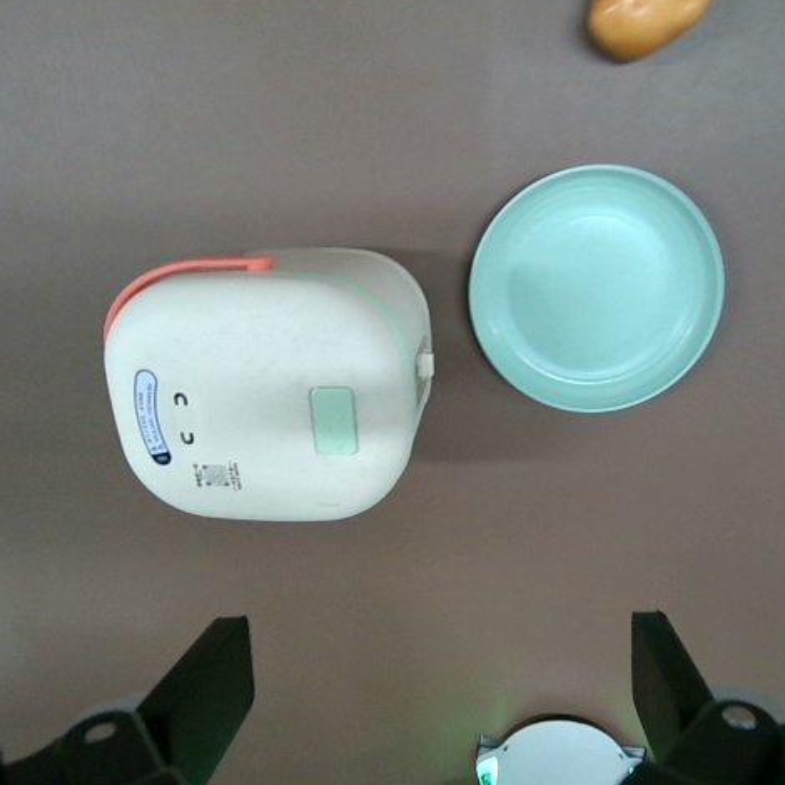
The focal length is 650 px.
Operator: gap between jaw tips and the oval blue-edged label?
A: 30.9 cm B: 20.0 cm
Robot: A: 30.9 cm
Operator: The potato: does the gripper go up or down in its camera picture to point straight at it?
A: up B: down
Robot: A: up
Operator: How far from the camera would you say the potato is?
A: 60.0 cm B: 42.2 cm
Robot: B: 42.2 cm
